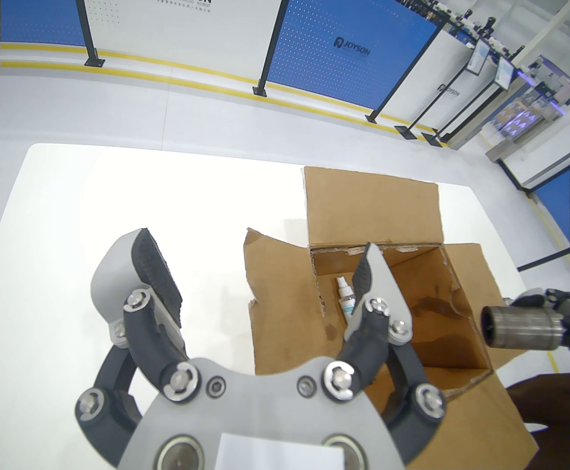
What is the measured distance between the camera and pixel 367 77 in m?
2.21

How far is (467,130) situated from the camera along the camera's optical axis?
9.562ft

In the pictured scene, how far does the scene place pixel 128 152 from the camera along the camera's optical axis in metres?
0.46

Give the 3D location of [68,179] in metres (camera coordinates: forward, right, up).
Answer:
(0.392, -0.394, 0.114)

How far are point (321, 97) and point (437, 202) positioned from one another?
8.207 feet

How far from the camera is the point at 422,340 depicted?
436 mm

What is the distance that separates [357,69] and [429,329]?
2652mm

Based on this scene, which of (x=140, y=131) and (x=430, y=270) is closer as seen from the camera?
(x=430, y=270)

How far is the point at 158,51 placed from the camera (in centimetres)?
175.5

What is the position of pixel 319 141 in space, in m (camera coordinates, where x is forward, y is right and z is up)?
(2.118, 0.499, 0.965)

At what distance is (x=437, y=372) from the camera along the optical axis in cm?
37.3

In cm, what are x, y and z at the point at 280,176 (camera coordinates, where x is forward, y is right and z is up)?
(56.9, 2.9, 16.4)

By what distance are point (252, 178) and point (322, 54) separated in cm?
222.4

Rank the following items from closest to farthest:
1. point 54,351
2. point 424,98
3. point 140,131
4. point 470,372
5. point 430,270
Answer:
1. point 54,351
2. point 470,372
3. point 430,270
4. point 140,131
5. point 424,98

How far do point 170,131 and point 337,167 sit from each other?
4.810 feet

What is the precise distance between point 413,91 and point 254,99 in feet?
6.43

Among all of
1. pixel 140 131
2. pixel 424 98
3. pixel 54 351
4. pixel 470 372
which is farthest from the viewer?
pixel 424 98

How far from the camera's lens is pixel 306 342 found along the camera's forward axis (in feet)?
0.73

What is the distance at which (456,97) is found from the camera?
254.6cm

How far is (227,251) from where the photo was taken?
1.422ft

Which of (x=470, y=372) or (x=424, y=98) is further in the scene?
(x=424, y=98)

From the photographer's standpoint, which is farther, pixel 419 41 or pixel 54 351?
pixel 419 41

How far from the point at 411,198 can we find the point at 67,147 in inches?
27.32
